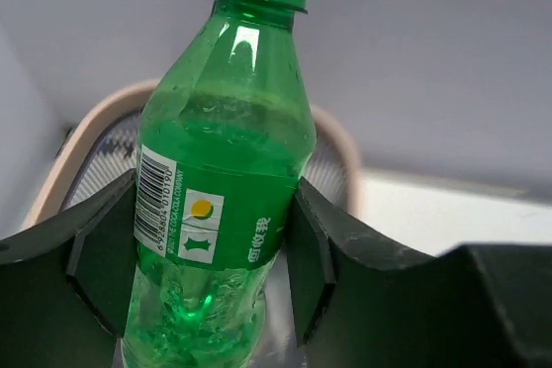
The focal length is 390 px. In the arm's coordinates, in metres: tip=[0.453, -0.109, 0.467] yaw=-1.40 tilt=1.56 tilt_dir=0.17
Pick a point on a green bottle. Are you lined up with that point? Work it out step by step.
Green bottle: at (220, 179)
Spot straight below the gripper: (214, 177)
Offset right in the picture ≈ 0.003 m
Offset up in the picture ≈ -0.024 m
Picture right, in the arm's axes = (cos(yaw), sin(yaw)) = (cos(-1.40), sin(-1.40)) = (0.170, -0.985)
Picture up, in the arm's axes = (-sin(yaw), cos(yaw)) = (0.985, 0.170)
Move = offset right × picture right + offset up × picture up = 0.003 × (0.170, -0.985) + (-0.024) × (0.985, 0.170) = (-0.023, -0.007) m
Goal = tip + move = (0.453, -0.109) + (-0.023, -0.007) = (0.430, -0.116) m
Length of the move = √((-0.023)² + (-0.007)²) = 0.024 m
Lined up (within 0.02 m)? 0.024 ≥ 0.02, so no
